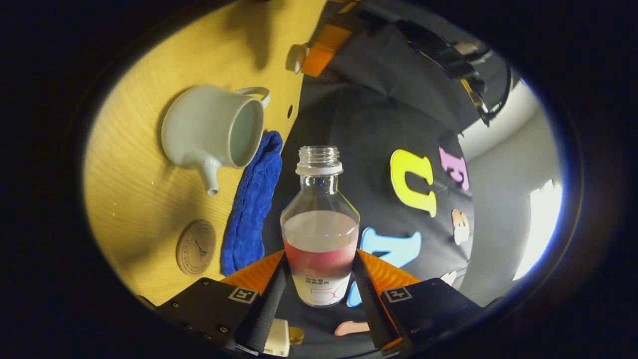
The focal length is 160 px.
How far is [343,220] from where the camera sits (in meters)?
0.104

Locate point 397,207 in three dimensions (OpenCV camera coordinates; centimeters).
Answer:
(31.0, 11.0, 58.2)

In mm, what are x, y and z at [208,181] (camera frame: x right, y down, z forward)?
(-68, -1, 80)

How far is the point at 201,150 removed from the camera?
0.254 ft

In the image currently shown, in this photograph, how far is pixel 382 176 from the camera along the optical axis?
0.635 metres

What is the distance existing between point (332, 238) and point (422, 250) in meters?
0.654

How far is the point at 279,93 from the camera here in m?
0.368

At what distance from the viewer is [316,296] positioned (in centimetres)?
11.5

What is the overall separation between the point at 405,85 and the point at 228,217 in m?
1.225

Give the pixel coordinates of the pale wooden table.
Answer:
(124, 164)

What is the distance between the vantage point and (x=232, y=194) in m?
0.241

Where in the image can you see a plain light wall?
(503, 209)

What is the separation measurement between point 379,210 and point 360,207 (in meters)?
0.077

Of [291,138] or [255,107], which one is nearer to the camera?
[255,107]

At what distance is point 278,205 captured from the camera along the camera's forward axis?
515 millimetres

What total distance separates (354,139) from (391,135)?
24.6 centimetres

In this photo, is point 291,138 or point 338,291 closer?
point 338,291

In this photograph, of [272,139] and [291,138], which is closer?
[272,139]

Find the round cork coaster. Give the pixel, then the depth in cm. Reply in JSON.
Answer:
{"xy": [196, 248], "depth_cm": 13.3}

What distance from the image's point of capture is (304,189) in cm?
10.9

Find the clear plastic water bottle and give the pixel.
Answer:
[320, 224]
